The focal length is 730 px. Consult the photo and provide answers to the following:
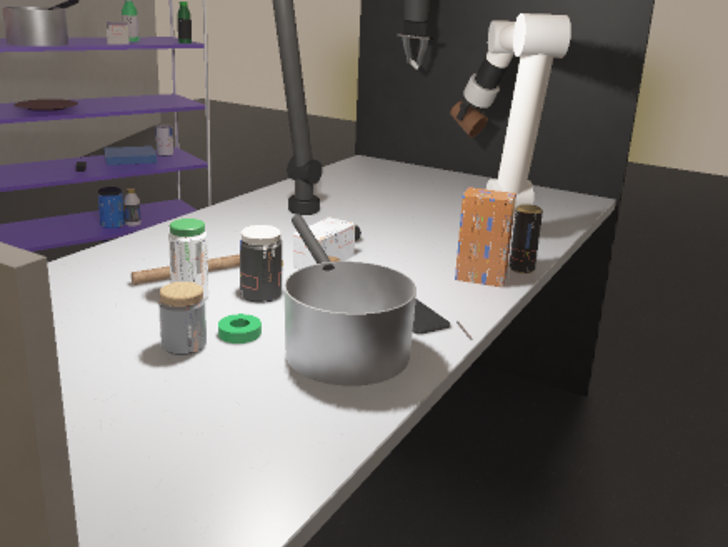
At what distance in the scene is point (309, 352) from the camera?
1.052 metres

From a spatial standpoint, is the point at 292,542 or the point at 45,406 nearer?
the point at 45,406

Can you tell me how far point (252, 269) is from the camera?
1272 millimetres

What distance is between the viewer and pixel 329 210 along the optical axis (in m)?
1.821

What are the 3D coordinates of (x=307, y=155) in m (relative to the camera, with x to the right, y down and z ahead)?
(-0.136, -0.281, 1.732)

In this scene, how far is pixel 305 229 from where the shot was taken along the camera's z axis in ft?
4.162

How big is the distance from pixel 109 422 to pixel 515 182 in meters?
0.990

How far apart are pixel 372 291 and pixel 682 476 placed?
1.199 m

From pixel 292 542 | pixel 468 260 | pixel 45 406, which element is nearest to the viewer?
pixel 45 406

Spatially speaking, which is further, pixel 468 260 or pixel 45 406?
pixel 468 260

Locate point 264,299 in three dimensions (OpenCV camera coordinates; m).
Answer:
(-0.178, 0.046, 1.293)

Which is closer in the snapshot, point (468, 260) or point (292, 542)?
point (292, 542)

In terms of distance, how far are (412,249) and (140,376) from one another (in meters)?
0.715

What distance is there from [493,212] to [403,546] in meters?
0.789

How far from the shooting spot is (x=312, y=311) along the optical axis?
40.23 inches

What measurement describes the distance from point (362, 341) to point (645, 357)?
1.792 meters

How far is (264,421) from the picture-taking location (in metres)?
0.964

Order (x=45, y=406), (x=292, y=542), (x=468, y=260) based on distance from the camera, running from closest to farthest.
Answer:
1. (x=45, y=406)
2. (x=292, y=542)
3. (x=468, y=260)

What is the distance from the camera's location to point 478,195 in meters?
1.370

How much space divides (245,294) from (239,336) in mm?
159

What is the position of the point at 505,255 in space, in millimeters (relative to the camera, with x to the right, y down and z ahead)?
(269, -34, 1388)

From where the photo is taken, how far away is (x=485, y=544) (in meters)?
1.666

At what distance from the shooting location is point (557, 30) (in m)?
1.375
